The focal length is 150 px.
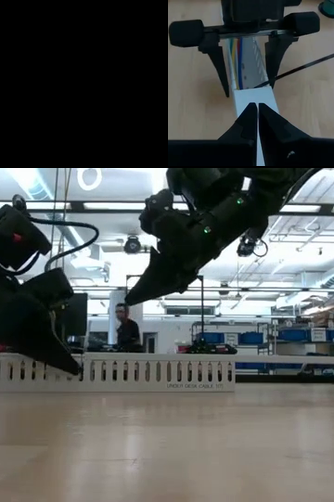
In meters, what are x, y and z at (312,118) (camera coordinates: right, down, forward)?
(0.093, 0.054, 0.235)

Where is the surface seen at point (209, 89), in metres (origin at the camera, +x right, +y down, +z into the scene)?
(-0.068, 0.010, 0.248)

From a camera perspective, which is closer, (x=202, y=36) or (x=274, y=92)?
(x=202, y=36)

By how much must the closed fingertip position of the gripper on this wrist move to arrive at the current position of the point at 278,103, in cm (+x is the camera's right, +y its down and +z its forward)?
(3.9, 1.3, 13.4)

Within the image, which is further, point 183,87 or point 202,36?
point 183,87

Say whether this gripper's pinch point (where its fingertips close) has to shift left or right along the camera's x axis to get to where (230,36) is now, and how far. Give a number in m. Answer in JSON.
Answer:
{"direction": "left", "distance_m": 0.031}

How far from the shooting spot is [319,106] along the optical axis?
246mm

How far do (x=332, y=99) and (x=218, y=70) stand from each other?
0.616ft

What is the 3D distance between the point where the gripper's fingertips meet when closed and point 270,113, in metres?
0.023

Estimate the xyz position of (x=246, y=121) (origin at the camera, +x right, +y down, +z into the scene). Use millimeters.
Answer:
(-3, 19, 76)

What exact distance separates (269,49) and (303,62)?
92mm

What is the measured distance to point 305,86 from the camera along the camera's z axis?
26.3 centimetres

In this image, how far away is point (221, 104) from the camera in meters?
0.236

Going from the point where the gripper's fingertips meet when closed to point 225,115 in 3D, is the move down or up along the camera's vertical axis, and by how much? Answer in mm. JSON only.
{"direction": "down", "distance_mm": 30}

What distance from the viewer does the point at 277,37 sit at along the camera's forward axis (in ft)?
0.679

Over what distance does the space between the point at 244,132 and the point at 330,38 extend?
330 millimetres

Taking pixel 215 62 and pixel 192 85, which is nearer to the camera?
pixel 215 62

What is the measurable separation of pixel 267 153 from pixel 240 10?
4.91 inches

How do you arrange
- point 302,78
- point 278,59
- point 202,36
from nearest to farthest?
point 202,36 → point 278,59 → point 302,78

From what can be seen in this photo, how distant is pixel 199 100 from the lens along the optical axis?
23.7cm

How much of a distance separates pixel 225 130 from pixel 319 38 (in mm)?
264

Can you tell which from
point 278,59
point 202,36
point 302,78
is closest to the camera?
point 202,36

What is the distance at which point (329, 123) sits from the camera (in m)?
0.233

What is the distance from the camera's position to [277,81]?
0.867 feet

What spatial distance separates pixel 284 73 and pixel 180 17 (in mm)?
262

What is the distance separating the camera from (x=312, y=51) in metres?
0.303

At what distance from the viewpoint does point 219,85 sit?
0.828ft
